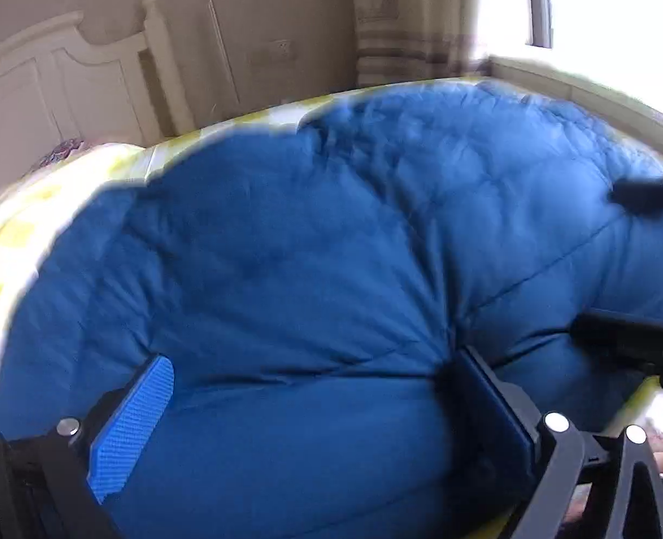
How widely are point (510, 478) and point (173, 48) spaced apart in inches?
51.19

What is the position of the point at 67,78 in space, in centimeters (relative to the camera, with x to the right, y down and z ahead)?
(-91.8, -67.1, 76.4)

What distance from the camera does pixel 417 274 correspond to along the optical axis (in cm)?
13.5

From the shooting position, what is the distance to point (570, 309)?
12.8cm

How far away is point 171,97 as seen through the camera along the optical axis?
3.177ft

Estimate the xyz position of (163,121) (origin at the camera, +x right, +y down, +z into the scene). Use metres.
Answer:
(-0.597, -0.531, 1.014)

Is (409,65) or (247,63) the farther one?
(247,63)

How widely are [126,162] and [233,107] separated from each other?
758mm

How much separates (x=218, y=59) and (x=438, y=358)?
4.038ft

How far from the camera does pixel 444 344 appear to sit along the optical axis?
12.2 cm

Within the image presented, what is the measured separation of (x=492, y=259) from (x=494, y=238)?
0.040 feet

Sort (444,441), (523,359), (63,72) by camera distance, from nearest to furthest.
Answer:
(444,441) < (523,359) < (63,72)

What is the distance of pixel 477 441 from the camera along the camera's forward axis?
0.09 metres

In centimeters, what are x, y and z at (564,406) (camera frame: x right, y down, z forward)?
(9.1, 5.3, 9.9)

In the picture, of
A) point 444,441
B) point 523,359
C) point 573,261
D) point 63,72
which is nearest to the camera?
point 444,441

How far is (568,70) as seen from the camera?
0.44 meters

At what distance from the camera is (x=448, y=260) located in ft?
0.46

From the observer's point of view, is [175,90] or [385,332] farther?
[175,90]

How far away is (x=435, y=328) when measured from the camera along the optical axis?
12.4cm

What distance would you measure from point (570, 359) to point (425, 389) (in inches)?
2.70

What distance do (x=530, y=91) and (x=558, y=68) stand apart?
9.8cm

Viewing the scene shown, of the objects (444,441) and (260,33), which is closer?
(444,441)

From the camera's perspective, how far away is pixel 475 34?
0.53 m
